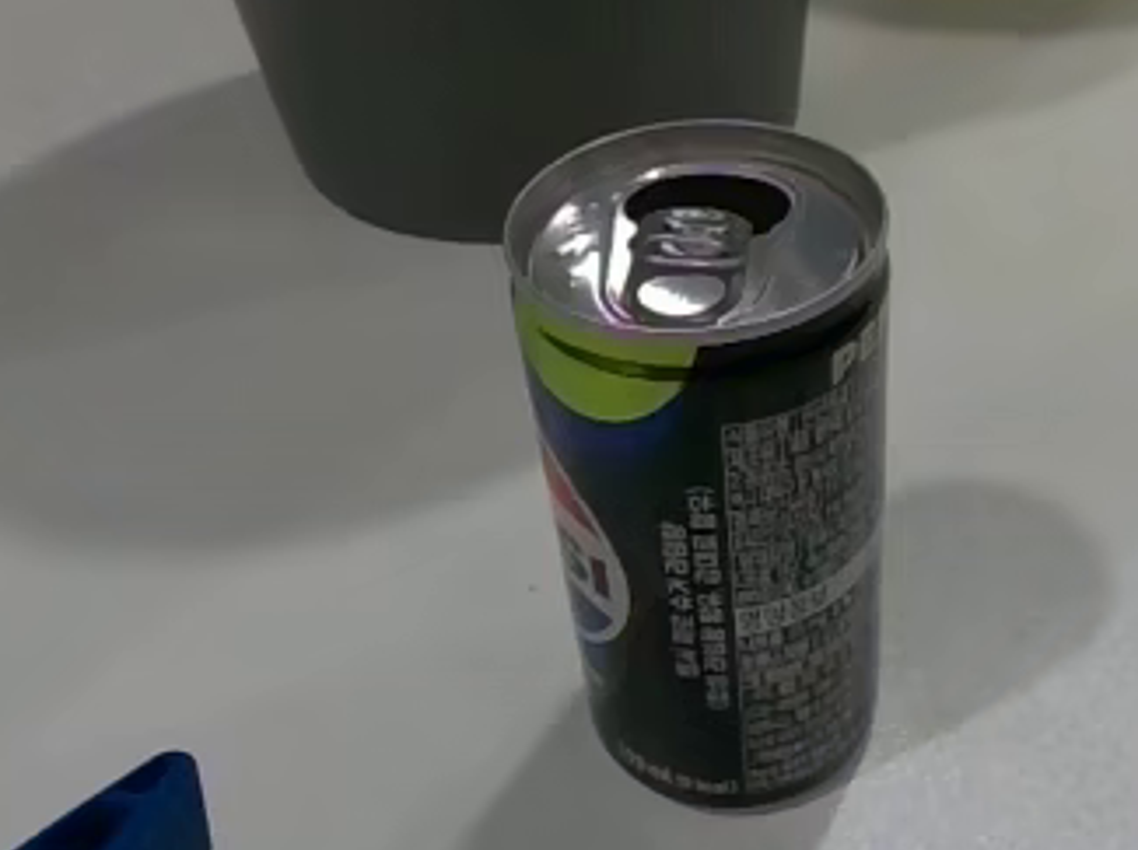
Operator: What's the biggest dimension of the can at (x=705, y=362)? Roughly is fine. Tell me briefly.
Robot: About 112 mm, I think.
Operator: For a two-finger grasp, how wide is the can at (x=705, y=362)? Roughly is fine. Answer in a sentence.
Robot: It's about 48 mm across.
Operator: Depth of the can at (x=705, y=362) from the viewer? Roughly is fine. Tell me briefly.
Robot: Roughly 172 mm from the viewpoint.
